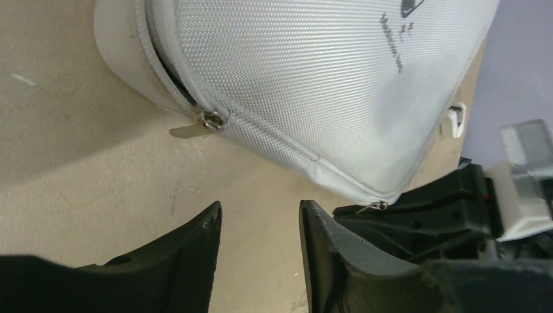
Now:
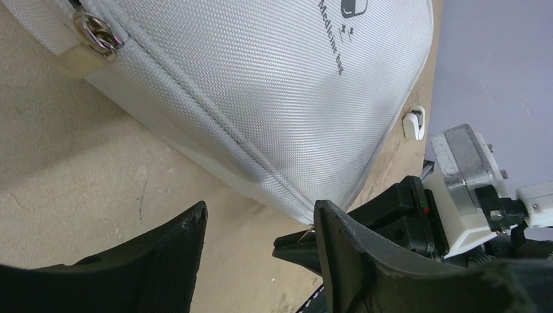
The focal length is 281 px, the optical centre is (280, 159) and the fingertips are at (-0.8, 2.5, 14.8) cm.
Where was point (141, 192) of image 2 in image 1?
[174, 191]
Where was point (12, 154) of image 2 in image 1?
[60, 157]
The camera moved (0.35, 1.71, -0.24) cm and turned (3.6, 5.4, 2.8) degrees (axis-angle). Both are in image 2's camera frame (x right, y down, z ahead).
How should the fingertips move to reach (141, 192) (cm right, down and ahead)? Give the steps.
In image 1: (174, 191)
Lens distortion: small
With the camera's turn undone = (174, 191) rotated by (-3.6, -5.4, -2.8) degrees = (144, 217)
Shift in y = 217 - 192 = 25 px
Pixels from centre = 217 - 159 = 58 px
Depth = (focal length * move down - pixels from centre * move ahead) / shift = (281 * 1.71 - 58 * (-0.24)) / 25 = (480.51 - (-13.92)) / 25 = 494.43 / 25 = 19.8 cm
Right of the camera = (x - centre x) * depth / focal length = (141 - 280) * 19.8 / 281 = -9.8 cm
Down from the camera = (y - centre y) * depth / focal length = (192 - 159) * 19.8 / 281 = 2.3 cm
From the fingertips = (right, down, depth) - fingertips = (-9.8, 2.3, 19.8) - (-0.8, 2.5, 14.8) = (-9.0, -0.2, 5.0) cm
Would closing now pinch that exact spot? no
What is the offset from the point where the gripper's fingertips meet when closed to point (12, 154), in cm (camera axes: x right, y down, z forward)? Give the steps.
In image 1: (60, 157)
Lens distortion: small
With the camera's turn undone = (60, 157) rotated by (-3.6, -5.4, -2.8) degrees = (14, 188)
Shift in y = 188 - 154 = 34 px
Pixels from centre = 188 - 159 = 29 px
Depth = (focal length * move down - pixels from centre * move ahead) / shift = (281 * 1.71 - 29 * (-0.24)) / 34 = (480.51 - (-6.96)) / 34 = 487.47 / 34 = 14.3 cm
Right of the camera ~ -13.8 cm
Down from the camera ~ -0.2 cm
From the fingertips = (right, down, depth) - fingertips = (-13.8, -0.2, 14.3) - (-0.8, 2.5, 14.8) = (-13.0, -2.7, -0.5) cm
Would closing now pinch that exact spot? no
